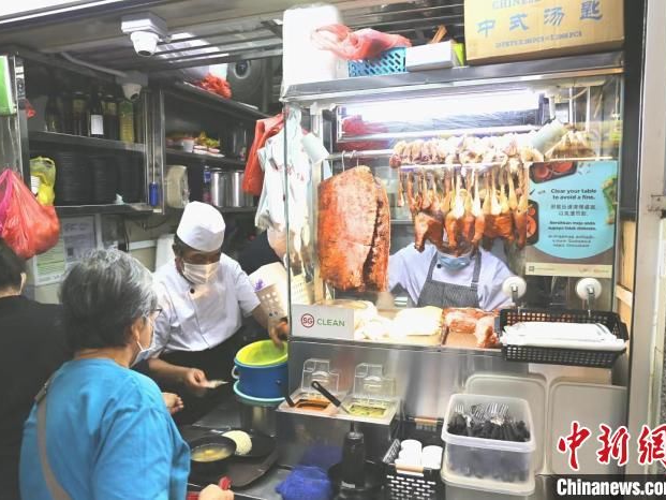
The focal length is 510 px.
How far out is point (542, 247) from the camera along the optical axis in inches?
68.2

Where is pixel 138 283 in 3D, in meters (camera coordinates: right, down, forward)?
(-0.52, 0.09, 1.36)

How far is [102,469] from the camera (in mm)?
1214

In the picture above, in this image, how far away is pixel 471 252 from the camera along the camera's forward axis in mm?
2416

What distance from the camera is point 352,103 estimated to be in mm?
2028

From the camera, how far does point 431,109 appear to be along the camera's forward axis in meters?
2.09

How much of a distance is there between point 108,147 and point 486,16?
8.73 ft

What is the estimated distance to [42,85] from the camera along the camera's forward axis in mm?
3273

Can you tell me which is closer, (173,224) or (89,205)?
(89,205)

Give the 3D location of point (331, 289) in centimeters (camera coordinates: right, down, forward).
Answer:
(-1, 18, 238)

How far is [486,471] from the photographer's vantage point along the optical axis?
1.48m

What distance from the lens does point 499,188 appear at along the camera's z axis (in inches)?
79.8

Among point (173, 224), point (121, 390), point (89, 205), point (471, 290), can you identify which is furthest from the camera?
point (173, 224)

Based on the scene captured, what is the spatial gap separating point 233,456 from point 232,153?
3.67 metres

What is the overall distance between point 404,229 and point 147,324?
4.69ft

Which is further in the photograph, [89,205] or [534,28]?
[89,205]

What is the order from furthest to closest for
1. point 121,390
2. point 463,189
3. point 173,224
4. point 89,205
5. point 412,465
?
point 173,224 > point 89,205 > point 463,189 > point 412,465 > point 121,390

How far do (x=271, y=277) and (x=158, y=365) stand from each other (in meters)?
0.92

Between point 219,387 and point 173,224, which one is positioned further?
point 173,224

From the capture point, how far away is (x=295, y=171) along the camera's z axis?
6.95ft

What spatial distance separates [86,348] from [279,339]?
1.30 meters

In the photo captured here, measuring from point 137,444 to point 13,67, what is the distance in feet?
7.83

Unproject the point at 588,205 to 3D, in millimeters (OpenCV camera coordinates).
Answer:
(826, -144, 1676)
